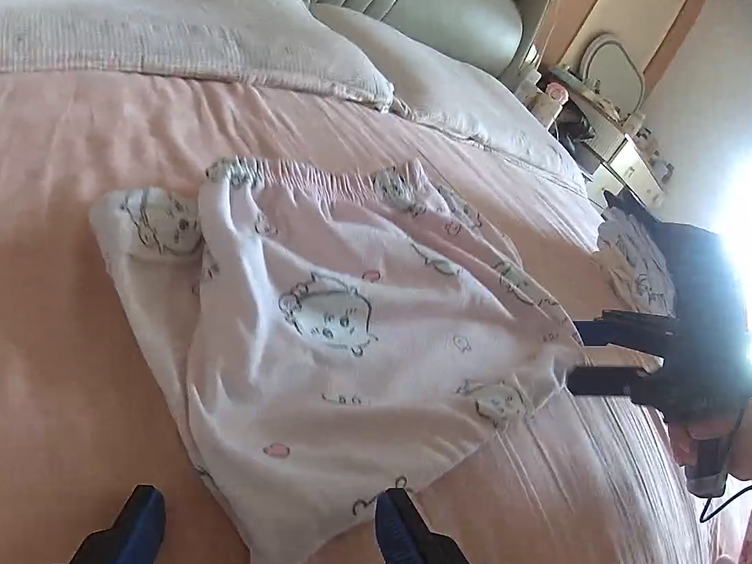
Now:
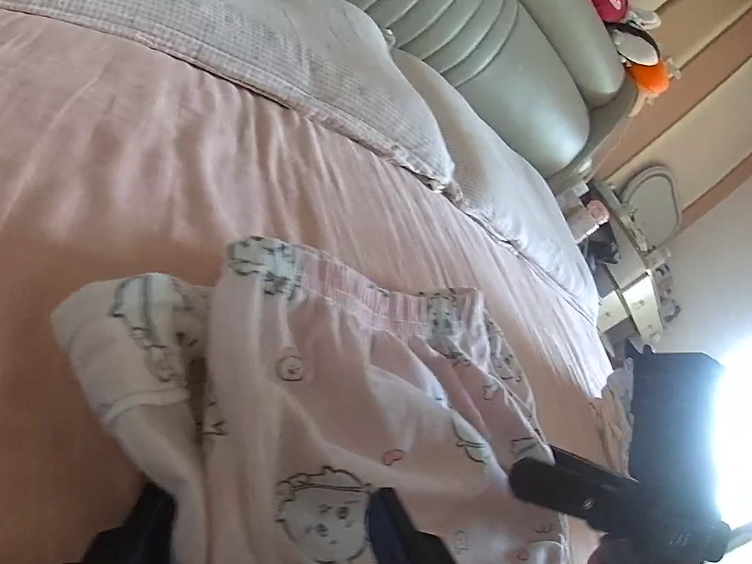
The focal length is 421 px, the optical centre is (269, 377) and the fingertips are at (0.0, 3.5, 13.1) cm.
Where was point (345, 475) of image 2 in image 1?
[332, 281]
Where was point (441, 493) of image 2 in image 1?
[427, 301]
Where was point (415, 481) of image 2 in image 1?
[399, 292]
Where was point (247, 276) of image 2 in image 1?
[217, 181]
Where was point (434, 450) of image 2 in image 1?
[407, 269]
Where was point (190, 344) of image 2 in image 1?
[195, 230]
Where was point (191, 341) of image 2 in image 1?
[196, 228]
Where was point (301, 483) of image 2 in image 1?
[302, 293]
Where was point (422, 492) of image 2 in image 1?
[409, 301]
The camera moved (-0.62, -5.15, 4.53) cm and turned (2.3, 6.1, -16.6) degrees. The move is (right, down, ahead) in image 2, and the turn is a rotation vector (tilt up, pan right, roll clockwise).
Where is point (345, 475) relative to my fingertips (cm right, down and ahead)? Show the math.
Same point in image 1: (332, 281)
Lens distortion: small
With the camera's turn undone = (332, 281) rotated by (-2.3, -6.1, 16.6) degrees = (309, 315)
Shift in y = 315 − 475 = -160 px
Pixels from centre = 315 − 377 = -62 px
Depth = (focal length × move down − pixels from centre × move ahead) / shift = (421 × (-5.15) − (-62) × 4.53) / (-160) = (-2168.15 − (-280.86)) / (-160) = -1887.29 / (-160) = 11.8 cm
Right of the camera = (x − centre x) × depth / focal length = (345 − 269) × 11.8 / 421 = 2.1 cm
Down from the camera = (y − centre y) × depth / focal length = (475 − 377) × 11.8 / 421 = 2.7 cm
From the fingertips = (right, down, depth) − fingertips = (2.1, 2.7, 11.8) − (0.0, 3.5, 13.1) = (2.1, -0.8, -1.3) cm
Would closing now pinch that exact spot? maybe
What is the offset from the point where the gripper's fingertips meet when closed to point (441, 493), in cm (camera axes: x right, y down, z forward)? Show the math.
Same point in image 1: (427, 301)
Lens distortion: too large to triangulate
Estimated depth ≈ 13.3 cm
Right of the camera ≈ 5.9 cm
Down from the camera ≈ 4.0 cm
From the fingertips = (right, down, depth) − fingertips = (5.9, 4.0, 13.3) − (0.0, 3.5, 13.1) = (5.9, 0.5, 0.2) cm
Would closing now pinch that exact spot? no
